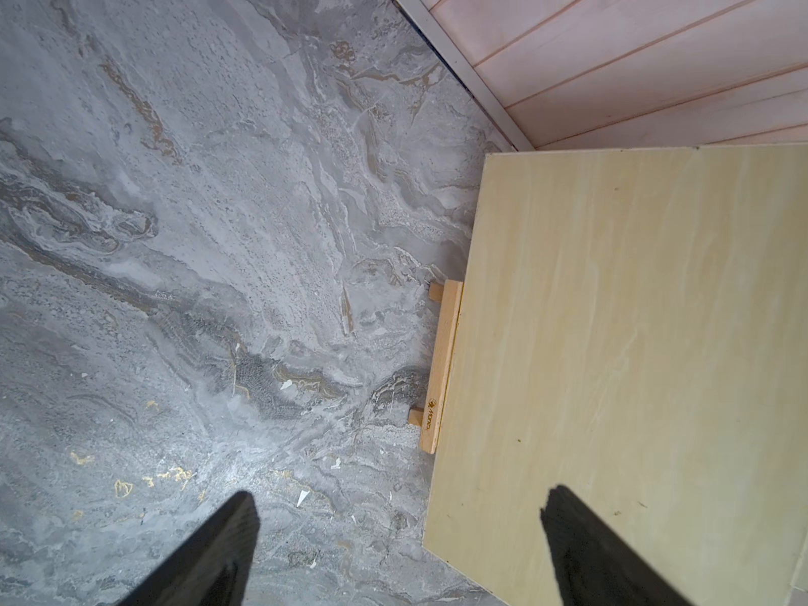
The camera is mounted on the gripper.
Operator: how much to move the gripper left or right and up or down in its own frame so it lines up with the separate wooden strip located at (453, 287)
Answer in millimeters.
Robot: right by 57; down by 64
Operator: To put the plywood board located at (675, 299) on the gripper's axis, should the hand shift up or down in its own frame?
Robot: down
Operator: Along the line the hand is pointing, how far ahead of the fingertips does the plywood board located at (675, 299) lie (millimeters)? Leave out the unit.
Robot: 186
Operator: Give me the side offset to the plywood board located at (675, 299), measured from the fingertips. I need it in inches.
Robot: right by 8.7
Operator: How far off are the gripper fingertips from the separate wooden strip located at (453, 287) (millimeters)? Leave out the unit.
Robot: 303
